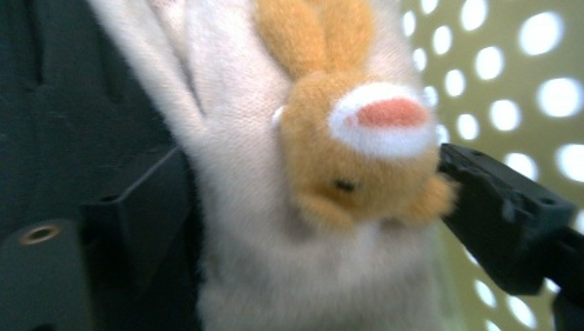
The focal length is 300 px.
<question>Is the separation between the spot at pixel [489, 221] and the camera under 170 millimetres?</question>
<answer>Yes</answer>
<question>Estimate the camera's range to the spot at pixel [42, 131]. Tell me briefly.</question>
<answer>Depth: 98 millimetres.</answer>
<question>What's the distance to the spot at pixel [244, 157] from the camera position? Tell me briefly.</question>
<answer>Roughly 76 millimetres from the viewpoint.</answer>
